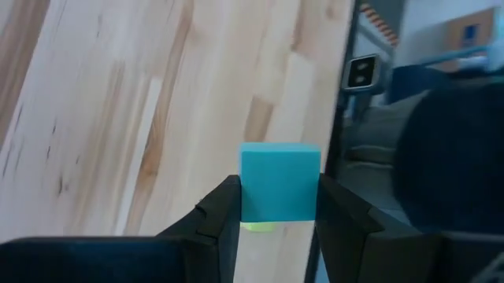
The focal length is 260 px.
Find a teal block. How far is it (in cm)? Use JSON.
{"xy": [279, 165], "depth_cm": 9.5}
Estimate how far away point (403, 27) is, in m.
2.174
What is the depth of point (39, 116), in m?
0.177
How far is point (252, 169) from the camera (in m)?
0.094
